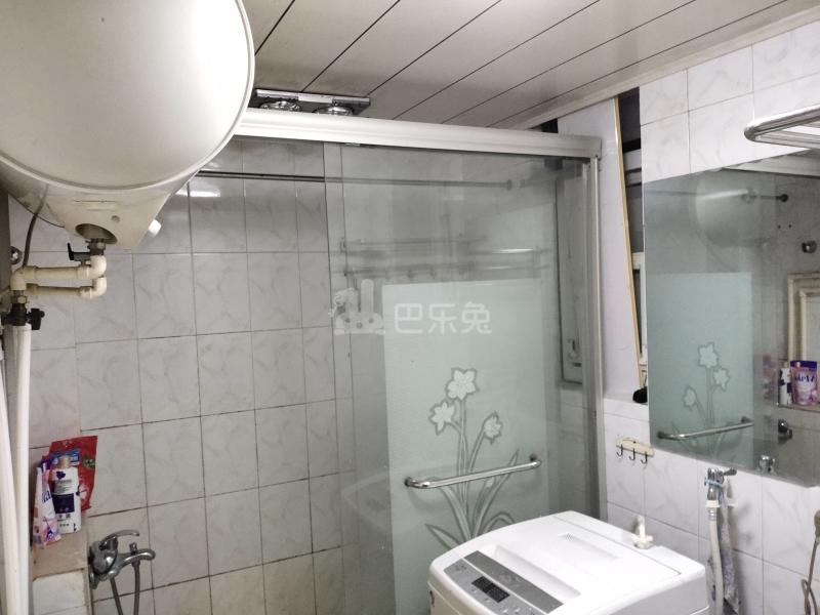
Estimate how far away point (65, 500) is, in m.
2.016
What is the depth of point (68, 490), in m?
2.016
